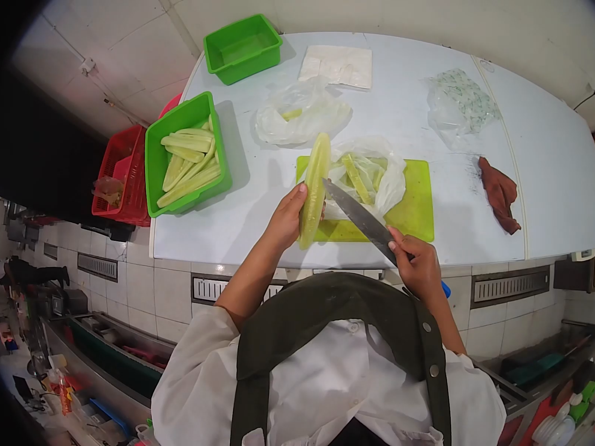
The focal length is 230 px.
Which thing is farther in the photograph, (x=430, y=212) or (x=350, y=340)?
(x=430, y=212)

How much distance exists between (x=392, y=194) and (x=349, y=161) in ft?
0.421

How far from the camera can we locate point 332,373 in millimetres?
170

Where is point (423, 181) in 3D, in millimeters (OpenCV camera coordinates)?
(300, -101, 487)

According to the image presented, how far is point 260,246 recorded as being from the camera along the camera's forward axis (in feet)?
1.212

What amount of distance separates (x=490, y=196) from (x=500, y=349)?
174.5 cm

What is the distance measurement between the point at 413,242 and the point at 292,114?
455 millimetres

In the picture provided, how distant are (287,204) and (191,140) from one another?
39.9cm

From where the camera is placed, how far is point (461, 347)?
0.294 metres

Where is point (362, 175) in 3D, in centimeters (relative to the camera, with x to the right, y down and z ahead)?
(14.6, -11.0, 50.1)

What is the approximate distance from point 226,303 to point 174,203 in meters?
0.270

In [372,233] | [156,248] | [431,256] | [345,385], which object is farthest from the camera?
[156,248]

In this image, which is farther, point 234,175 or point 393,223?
point 234,175

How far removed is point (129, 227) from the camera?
163.6 cm

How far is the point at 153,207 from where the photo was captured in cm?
49.1

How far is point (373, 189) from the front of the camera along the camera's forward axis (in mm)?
497

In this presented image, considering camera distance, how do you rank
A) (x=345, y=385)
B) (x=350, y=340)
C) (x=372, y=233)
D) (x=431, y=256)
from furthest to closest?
(x=372, y=233) → (x=431, y=256) → (x=350, y=340) → (x=345, y=385)

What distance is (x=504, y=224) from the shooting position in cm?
42.8

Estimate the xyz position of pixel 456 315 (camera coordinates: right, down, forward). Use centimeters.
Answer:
(109.2, 65.5, 121.5)

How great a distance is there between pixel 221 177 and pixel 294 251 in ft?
0.759

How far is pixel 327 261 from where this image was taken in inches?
19.90

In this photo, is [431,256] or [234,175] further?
[234,175]

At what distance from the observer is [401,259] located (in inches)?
12.84
